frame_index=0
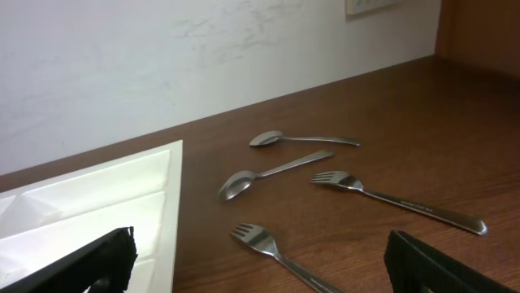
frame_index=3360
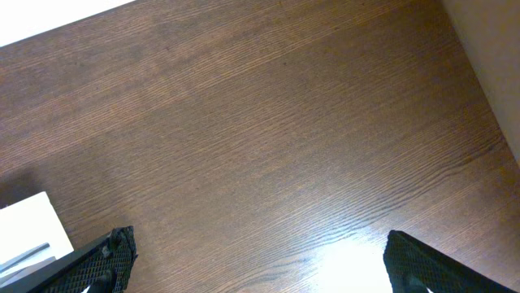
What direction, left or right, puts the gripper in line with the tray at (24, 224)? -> left
